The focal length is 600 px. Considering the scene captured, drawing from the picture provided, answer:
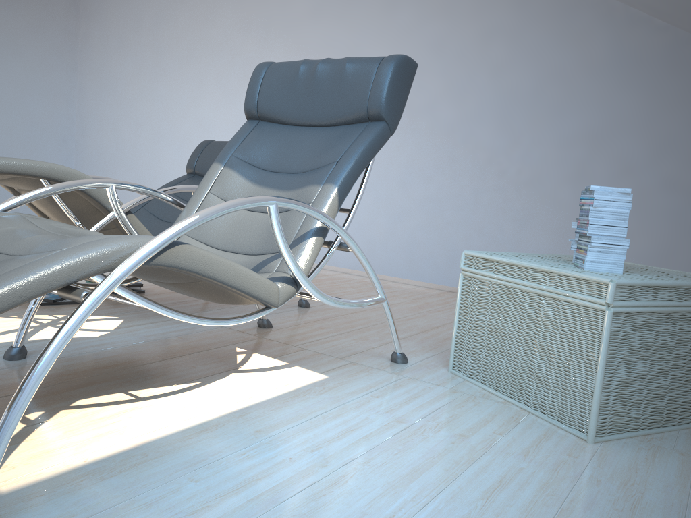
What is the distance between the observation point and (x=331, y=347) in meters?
2.70

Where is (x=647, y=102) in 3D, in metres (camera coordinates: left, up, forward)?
(-1.98, 1.02, 3.92)

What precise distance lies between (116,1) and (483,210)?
16.5 feet

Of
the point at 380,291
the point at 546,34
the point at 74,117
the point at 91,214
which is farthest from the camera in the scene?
the point at 74,117

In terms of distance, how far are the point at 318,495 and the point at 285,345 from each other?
1.31 meters

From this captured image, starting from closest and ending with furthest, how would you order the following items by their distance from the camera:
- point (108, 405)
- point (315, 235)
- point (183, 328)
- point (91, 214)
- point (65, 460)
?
point (65, 460), point (108, 405), point (315, 235), point (91, 214), point (183, 328)

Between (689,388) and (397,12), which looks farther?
(397,12)

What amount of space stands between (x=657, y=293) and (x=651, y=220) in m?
2.29

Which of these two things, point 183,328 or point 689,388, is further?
point 183,328

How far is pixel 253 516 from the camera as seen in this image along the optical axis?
1268mm

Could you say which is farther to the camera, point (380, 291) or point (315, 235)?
point (380, 291)

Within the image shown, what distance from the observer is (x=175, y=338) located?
2626 millimetres

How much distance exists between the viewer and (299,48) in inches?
214

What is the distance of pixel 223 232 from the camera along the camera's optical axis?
7.39ft

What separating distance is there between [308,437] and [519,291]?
0.94 m

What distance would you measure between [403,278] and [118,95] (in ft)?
13.7

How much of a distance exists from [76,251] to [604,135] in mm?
3713

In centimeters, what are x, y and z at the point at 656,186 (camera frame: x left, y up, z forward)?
(-203, 47, 390)

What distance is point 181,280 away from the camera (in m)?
1.73

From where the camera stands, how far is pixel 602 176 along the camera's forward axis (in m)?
4.08

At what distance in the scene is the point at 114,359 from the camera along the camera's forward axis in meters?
2.25

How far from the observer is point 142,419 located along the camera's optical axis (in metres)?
1.72

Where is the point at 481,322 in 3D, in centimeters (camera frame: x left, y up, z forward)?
(-53, -25, 232)
